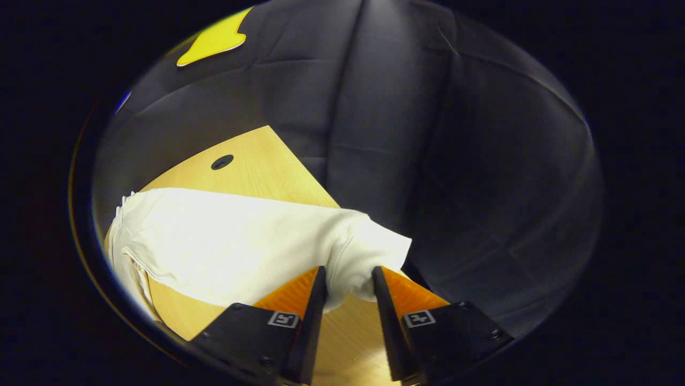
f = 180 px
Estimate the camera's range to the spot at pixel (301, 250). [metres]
0.157 m
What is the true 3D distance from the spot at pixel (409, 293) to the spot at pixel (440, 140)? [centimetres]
39.0 cm
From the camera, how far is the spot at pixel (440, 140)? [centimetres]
34.3 cm
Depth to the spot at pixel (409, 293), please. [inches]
3.3 in
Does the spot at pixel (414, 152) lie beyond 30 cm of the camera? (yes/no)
yes
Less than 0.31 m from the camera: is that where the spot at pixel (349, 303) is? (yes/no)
yes
